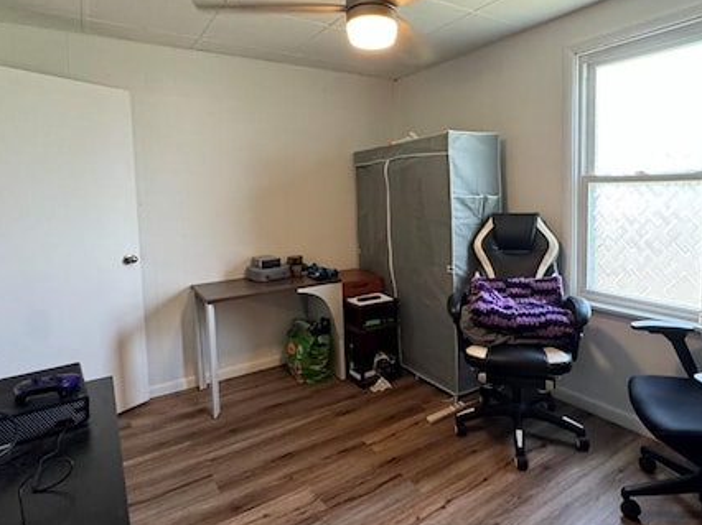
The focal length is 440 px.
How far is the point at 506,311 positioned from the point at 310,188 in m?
1.91

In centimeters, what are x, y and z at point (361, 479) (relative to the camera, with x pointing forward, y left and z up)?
(218, -6, -100)

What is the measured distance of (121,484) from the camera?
115 cm

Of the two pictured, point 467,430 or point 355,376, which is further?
point 355,376

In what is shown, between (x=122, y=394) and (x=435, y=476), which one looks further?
(x=122, y=394)

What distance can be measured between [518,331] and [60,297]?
8.17 feet

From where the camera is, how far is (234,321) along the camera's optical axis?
133 inches

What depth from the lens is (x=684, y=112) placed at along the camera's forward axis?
198 cm

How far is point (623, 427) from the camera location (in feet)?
7.91

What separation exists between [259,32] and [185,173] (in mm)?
1086

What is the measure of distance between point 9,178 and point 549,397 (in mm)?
3219

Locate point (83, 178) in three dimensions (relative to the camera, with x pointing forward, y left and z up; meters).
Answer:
(2.62, 1.51, 0.50)

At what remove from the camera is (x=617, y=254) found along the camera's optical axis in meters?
2.39

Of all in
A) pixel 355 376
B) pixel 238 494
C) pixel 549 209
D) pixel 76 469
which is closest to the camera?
pixel 76 469

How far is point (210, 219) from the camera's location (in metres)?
3.23

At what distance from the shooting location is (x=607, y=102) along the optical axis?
2.30 meters

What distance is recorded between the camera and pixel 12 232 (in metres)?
2.44

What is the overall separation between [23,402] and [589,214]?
2.66m

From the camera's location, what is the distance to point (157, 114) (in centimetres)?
296

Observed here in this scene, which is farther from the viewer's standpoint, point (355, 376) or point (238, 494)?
point (355, 376)

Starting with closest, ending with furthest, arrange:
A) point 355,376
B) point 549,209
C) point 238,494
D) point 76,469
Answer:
point 76,469 < point 238,494 < point 549,209 < point 355,376

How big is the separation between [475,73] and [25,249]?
2938mm

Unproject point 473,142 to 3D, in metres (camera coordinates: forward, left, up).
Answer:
(2.67, -0.79, 0.77)
